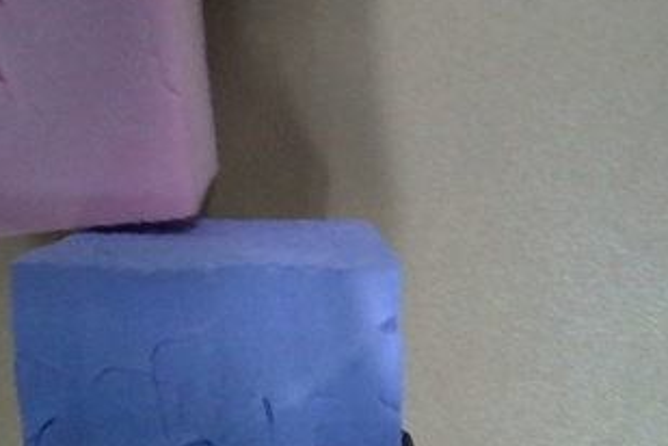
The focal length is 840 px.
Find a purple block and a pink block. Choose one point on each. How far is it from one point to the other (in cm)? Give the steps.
Purple block: pixel (212, 369), depth ~ 12.1 cm
Pink block: pixel (24, 29), depth ~ 15.1 cm
Offset across the image ~ 6.5 cm
Depth offset = 15.1 - 12.1 = 3.0 cm
Total distance = sqrt(offset across the image**2 + depth offset**2) = sqrt(6.5**2 + 3.0**2) = 7.2 cm
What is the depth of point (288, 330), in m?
0.120
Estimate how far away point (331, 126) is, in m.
0.206
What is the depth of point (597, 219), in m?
0.202
